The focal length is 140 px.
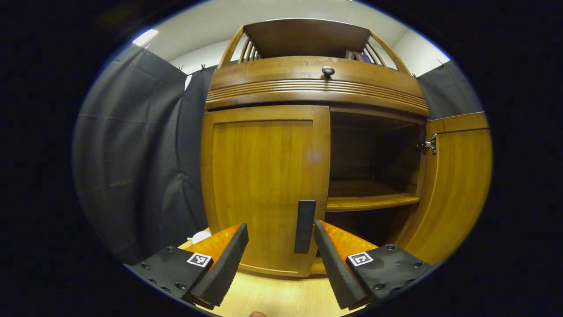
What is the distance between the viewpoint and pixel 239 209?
29.0 cm

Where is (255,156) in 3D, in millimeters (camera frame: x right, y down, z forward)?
(-53, -7, 275)

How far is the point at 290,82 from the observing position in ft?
0.862

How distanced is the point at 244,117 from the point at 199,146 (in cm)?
82.3

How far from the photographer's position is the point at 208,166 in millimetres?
295

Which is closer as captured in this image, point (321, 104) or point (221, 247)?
point (221, 247)

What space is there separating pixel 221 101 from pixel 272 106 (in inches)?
5.06

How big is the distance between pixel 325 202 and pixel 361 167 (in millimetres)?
454

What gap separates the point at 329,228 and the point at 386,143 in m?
0.514

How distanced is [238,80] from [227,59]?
180mm

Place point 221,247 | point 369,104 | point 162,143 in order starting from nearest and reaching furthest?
point 221,247, point 369,104, point 162,143

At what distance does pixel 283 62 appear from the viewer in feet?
0.860

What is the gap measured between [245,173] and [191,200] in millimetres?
900

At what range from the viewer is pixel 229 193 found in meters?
0.291

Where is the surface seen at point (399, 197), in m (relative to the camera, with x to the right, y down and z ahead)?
(0.300, 0.111, 0.255)

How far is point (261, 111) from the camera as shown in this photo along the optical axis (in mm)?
266

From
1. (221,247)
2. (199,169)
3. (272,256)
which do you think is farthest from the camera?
(199,169)

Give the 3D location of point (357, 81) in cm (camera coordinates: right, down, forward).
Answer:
(17.1, -20.2, 24.0)

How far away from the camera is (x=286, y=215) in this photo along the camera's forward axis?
0.272 m

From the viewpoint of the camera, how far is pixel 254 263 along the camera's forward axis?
30.1 centimetres

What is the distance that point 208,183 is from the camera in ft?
0.979

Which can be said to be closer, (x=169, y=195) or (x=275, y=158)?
(x=275, y=158)
